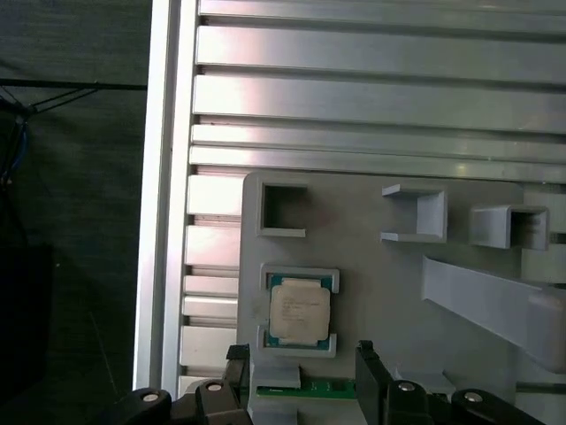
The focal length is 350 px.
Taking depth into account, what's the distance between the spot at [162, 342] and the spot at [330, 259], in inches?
I'd say 5.9 inches.
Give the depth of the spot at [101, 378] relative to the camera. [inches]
Estimated at 43.9 inches.
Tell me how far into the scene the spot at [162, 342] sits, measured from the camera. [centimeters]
Depth: 28.0 centimeters.
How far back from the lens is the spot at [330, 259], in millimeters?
I'd say 270 millimeters.
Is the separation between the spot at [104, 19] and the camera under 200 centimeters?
Yes.
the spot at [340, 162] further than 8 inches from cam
Yes.
